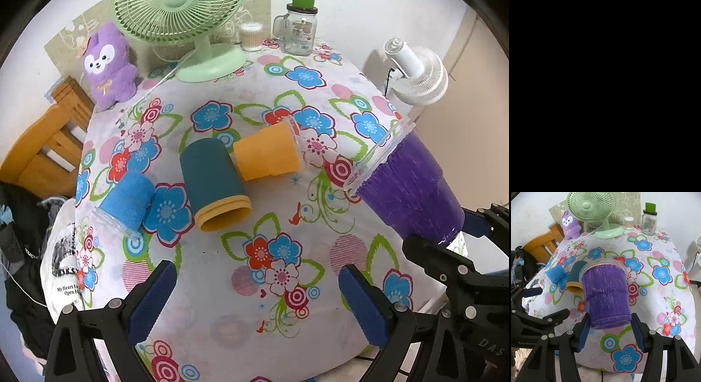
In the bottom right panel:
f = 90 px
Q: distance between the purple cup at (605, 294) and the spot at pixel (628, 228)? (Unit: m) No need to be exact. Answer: Somewhere around 0.51 metres.
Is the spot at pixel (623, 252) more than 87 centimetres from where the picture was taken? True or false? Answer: False.
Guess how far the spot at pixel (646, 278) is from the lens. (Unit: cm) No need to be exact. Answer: Looks like 28 centimetres.
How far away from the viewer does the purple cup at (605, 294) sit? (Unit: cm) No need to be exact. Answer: Estimated at 9 centimetres.
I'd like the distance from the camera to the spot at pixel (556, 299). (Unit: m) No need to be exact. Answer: 0.32 metres, roughly.
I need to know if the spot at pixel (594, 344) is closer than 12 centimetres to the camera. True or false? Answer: False.
